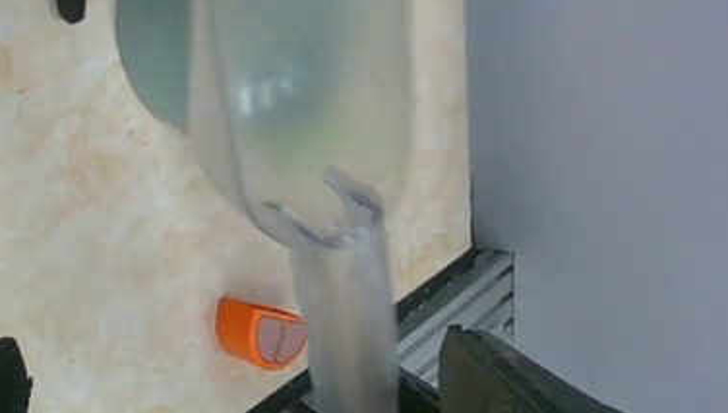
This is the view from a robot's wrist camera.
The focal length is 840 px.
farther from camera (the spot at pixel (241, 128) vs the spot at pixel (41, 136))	The spot at pixel (41, 136).
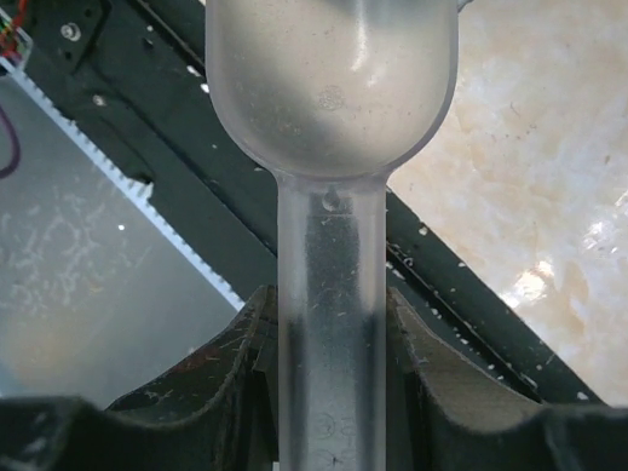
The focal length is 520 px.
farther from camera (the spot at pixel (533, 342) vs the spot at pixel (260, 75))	The spot at pixel (533, 342).
